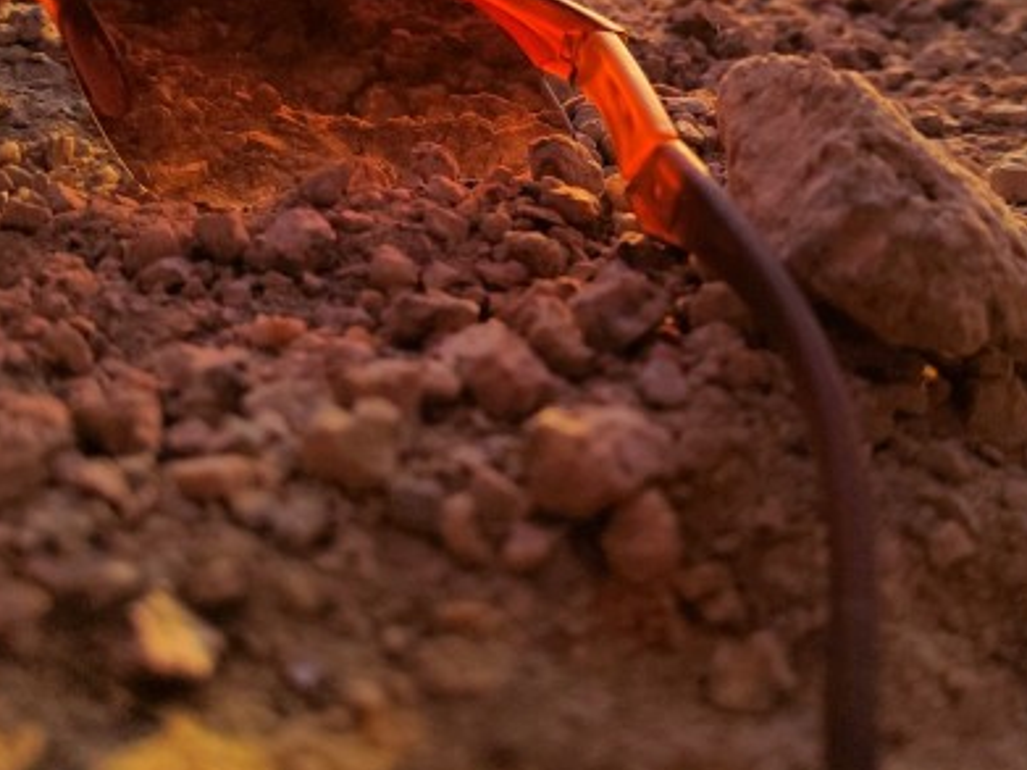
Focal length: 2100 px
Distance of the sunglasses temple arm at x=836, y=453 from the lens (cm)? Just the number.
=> 20.2
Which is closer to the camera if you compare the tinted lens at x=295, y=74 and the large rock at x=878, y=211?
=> large rock
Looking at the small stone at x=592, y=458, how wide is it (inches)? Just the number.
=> 0.6
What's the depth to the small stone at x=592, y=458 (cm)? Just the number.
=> 20.8
